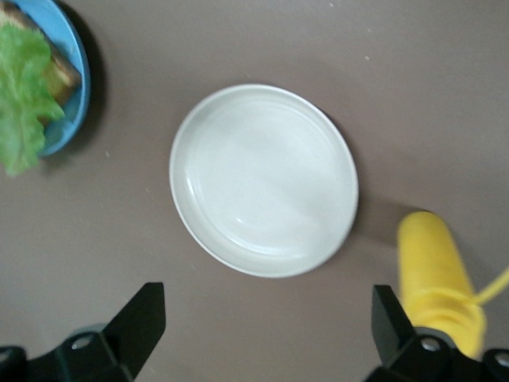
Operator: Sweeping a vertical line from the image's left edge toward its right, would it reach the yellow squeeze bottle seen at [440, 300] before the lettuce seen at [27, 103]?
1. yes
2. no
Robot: 2
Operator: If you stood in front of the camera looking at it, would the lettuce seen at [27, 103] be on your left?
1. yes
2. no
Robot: 2
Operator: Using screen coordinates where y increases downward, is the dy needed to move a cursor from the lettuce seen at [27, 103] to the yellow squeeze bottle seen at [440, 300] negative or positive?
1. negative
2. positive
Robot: 2
